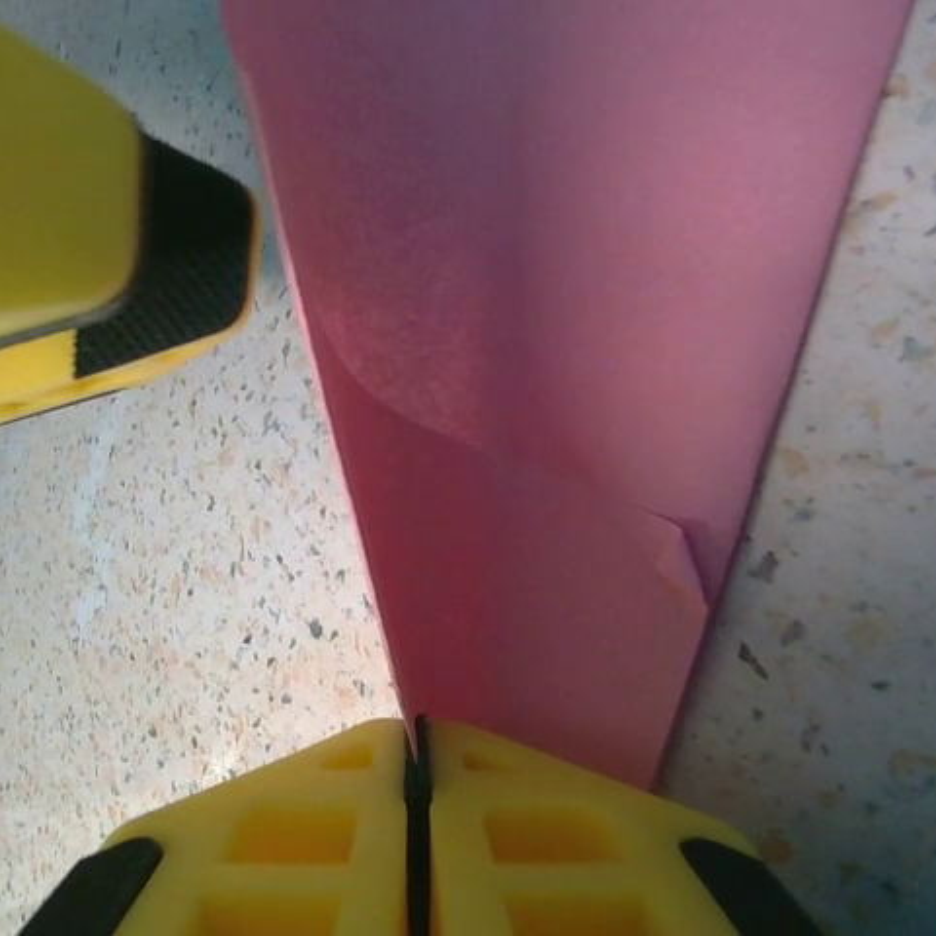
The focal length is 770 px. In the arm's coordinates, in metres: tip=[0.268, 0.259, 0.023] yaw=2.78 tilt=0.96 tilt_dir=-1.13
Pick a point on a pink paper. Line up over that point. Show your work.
Pink paper: at (562, 209)
Going straight down, the gripper lands at: (500, 741)
Offset right in the image ≈ 0.015 m
Offset up in the image ≈ 0.071 m
Image right, in the arm's axes = (cos(yaw), sin(yaw)) = (cos(2.78), sin(2.78)) = (-0.935, 0.354)
Image up, in the arm's axes = (-sin(yaw), cos(yaw)) = (-0.354, -0.935)
Move = offset right * image right + offset up * image up = 0.015 * (-0.935, 0.354) + 0.071 * (-0.354, -0.935) = (-0.039, -0.061) m
Goal = tip + move = (0.268, 0.259) + (-0.039, -0.061) = (0.229, 0.198) m
Length of the move = sqrt((-0.039)^2 + (-0.061)^2) = 0.072 m
Lined up to begin with (within 0.02 m)? 0.072 >= 0.02, so no
